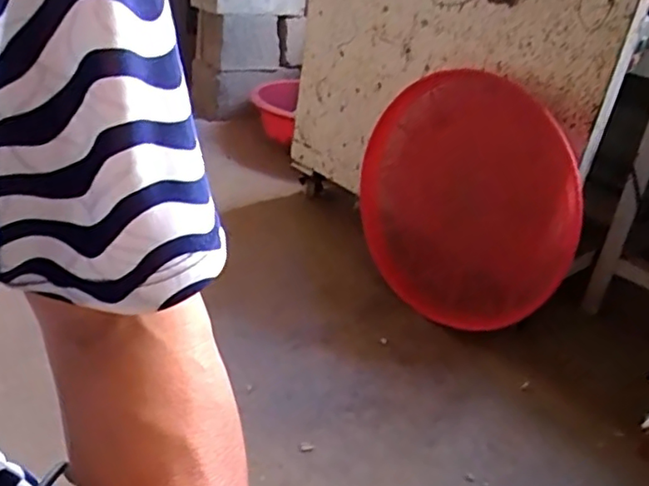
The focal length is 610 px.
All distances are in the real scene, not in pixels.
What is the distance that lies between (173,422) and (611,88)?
997 millimetres

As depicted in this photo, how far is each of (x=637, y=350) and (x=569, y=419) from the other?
26.3cm

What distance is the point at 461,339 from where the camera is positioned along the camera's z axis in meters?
1.257

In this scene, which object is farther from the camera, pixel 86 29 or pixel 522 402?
pixel 522 402

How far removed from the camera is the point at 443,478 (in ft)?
2.984

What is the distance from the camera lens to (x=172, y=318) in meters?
0.275

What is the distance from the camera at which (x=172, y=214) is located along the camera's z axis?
0.221 meters

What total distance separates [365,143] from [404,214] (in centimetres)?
19.1

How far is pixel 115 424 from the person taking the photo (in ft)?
0.825

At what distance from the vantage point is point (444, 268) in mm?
1282

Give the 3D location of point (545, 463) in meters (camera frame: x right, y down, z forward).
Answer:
(0.350, 0.350, 0.973)

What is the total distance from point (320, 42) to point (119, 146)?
133.7 cm

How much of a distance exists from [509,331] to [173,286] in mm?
1123

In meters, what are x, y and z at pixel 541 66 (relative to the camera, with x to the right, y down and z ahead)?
(0.385, -0.314, 1.089)

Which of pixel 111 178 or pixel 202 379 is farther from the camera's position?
pixel 202 379

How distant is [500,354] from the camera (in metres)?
1.218

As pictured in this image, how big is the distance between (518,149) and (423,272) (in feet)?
1.135

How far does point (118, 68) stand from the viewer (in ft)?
0.627

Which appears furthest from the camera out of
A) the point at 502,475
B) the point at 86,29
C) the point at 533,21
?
the point at 533,21

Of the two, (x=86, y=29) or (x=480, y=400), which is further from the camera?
(x=480, y=400)

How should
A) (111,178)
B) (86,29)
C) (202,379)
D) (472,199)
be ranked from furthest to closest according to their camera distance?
(472,199) → (202,379) → (111,178) → (86,29)

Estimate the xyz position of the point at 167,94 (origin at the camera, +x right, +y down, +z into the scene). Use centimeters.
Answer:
(-5.4, -5.2, 21.3)

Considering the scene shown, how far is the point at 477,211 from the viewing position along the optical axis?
1.229m
